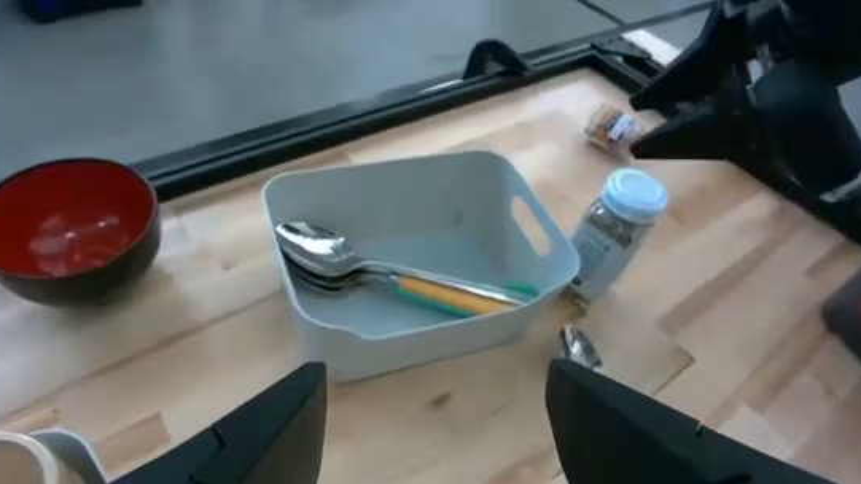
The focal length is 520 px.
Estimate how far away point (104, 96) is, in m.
2.03
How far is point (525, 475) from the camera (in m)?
0.34
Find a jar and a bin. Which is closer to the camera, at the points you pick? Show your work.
Jar: at (616, 231), depth ≈ 37.0 cm
Bin: at (411, 336), depth ≈ 32.7 cm
Depths: 32.7 < 37.0
Answer: bin
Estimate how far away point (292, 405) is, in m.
0.08
